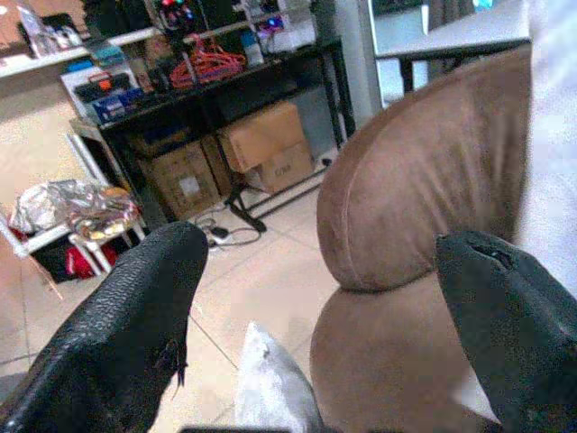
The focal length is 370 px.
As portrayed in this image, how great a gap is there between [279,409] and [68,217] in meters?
1.47

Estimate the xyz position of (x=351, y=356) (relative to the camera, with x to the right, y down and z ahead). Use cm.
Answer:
(9.7, 23.4, 61.0)

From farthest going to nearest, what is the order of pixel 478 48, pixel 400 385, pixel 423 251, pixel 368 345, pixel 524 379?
pixel 478 48 > pixel 423 251 > pixel 368 345 > pixel 400 385 > pixel 524 379

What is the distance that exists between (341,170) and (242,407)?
473mm

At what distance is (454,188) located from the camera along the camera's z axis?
691 millimetres

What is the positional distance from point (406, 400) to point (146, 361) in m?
0.53

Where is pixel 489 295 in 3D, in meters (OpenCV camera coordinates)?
(0.041, 0.016, 0.076)

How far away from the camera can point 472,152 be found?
676mm

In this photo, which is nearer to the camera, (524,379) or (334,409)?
(524,379)

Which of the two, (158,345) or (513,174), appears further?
(513,174)

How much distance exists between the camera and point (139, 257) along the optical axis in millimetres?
72

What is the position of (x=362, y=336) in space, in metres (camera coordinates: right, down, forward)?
(0.122, 0.208, 0.637)

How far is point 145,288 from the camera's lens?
2.67 inches

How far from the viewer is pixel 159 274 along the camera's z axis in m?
0.07

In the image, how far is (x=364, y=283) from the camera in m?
0.72

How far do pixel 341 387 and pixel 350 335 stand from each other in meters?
0.10

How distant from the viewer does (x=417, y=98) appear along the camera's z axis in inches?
28.59

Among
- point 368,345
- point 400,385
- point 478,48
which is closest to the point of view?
point 400,385

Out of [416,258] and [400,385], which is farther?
[416,258]

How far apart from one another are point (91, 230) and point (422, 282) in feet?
4.78

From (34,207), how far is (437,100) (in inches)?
76.26

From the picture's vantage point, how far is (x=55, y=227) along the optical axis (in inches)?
72.79

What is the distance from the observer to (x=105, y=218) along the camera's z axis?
163.1 cm
